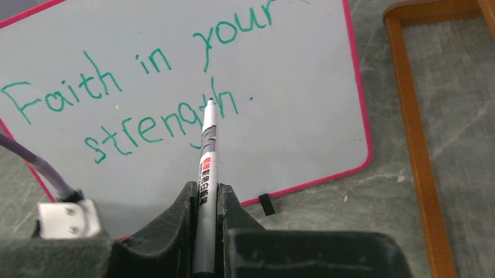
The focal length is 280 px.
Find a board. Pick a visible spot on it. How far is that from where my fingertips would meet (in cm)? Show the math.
Where the fingertips would meet: at (212, 190), depth: about 14.9 cm
Board: at (96, 72), depth: about 31.6 cm
Ahead = object depth - fingertip depth = 31.6 - 14.9 = 16.7 cm
Right of the fingertips: about -13.6 cm
Down from the fingertips: about -11.0 cm
Total distance = sqrt(ahead^2 + right^2 + down^2) = sqrt(16.7^2 + (-13.6)^2 + (-11.0)^2) = 24.2 cm
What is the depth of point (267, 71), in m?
0.313
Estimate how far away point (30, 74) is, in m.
0.317
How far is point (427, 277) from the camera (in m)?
0.306
